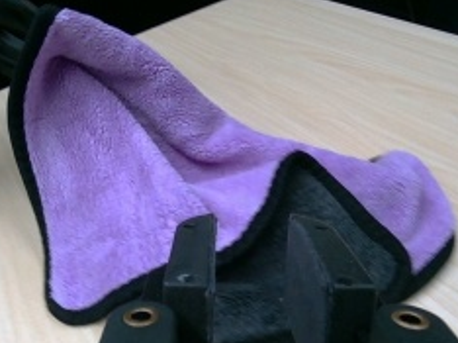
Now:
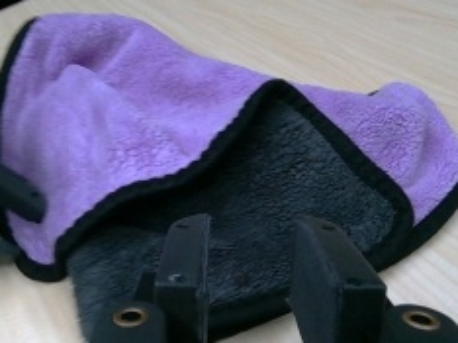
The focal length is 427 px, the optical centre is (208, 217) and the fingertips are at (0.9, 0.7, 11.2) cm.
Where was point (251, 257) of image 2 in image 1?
[275, 299]
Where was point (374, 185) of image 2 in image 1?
[378, 239]
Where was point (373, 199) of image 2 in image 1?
[378, 252]
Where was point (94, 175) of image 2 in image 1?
[144, 236]
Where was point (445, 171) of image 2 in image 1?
[437, 229]
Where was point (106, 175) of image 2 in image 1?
[158, 242]
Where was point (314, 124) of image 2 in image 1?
[326, 186]
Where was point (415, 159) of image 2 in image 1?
[413, 219]
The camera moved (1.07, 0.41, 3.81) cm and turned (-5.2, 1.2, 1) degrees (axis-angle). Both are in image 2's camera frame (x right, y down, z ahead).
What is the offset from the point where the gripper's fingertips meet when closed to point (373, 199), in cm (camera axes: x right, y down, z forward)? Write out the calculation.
In image 1: (378, 252)
Lens distortion: small
Without the rotation = (378, 252) rotated by (5.2, -1.2, -1) degrees = (367, 210)
Shift in y = 210 - 199 = 11 px
Pixels from centre = 210 - 217 = -7 px
Depth = (focal length * move down - pixels from centre * move ahead) / shift = (427 * 0.41 - (-7) * 3.81) / 11 = (175.07 - (-26.67)) / 11 = 201.74 / 11 = 18.3 cm
Right of the camera = (x - centre x) * depth / focal length = (373 - 208) * 18.3 / 427 = 7.1 cm
Down from the camera = (y - centre y) * depth / focal length = (199 - 217) * 18.3 / 427 = -0.8 cm
Offset = (right, down, depth) - fingertips = (7.1, -0.8, 18.3) - (0.9, 0.7, 11.2) = (6.2, -1.5, 7.1) cm
Between the fingers? no
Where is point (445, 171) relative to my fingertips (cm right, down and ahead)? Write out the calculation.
In image 1: (437, 229)
Lens distortion: small
Without the rotation = (437, 229) rotated by (5.2, -1.2, -1) degrees = (426, 186)
Shift in x = 426 - 445 = -19 px
Pixels from centre = 426 - 208 = 218 px
Depth = (focal length * move right - pixels from centre * move ahead) / shift = (427 * 1.07 - 218 * 3.81) / (-19) = (456.89 - 830.58) / (-19) = -373.69 / (-19) = 19.7 cm
Right of the camera = (x - centre x) * depth / focal length = (445 - 208) * 19.7 / 427 = 10.9 cm
Down from the camera = (y - centre y) * depth / focal length = (171 - 217) * 19.7 / 427 = -2.1 cm
Offset = (right, down, depth) - fingertips = (10.9, -2.1, 19.7) - (0.9, 0.7, 11.2) = (10.0, -2.8, 8.5) cm
Between the fingers? no
